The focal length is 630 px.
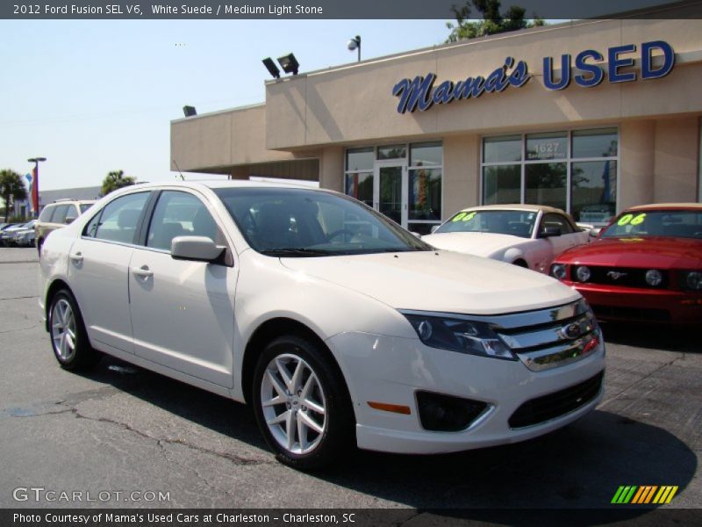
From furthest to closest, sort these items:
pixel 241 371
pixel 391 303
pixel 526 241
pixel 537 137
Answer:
1. pixel 537 137
2. pixel 526 241
3. pixel 241 371
4. pixel 391 303

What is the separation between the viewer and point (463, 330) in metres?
2.98

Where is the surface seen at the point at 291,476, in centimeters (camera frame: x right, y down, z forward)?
(-31, 112, 330)

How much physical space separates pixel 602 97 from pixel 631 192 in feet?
6.77

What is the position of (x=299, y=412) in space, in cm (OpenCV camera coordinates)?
(-27, 79, 333)

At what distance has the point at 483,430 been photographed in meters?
2.93

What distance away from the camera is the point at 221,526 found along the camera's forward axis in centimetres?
282

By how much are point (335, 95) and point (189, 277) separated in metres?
14.6

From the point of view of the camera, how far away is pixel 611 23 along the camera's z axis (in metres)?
12.8

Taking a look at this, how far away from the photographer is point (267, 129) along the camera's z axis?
19.7 metres

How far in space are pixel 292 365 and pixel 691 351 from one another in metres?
4.63

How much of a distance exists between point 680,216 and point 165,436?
6531 mm

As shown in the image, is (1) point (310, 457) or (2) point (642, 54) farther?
(2) point (642, 54)

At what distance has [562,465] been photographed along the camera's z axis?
3.45 meters

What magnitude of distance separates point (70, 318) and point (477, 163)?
1216 centimetres

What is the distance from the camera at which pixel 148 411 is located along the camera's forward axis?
174 inches

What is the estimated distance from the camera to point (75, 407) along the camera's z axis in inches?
178

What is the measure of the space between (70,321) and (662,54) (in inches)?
461

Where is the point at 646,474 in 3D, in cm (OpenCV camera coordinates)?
(157, 112, 333)

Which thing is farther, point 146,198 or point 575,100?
point 575,100

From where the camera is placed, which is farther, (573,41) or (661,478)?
(573,41)

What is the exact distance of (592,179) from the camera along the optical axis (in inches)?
552

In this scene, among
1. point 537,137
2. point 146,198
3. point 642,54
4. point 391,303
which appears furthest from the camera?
point 537,137
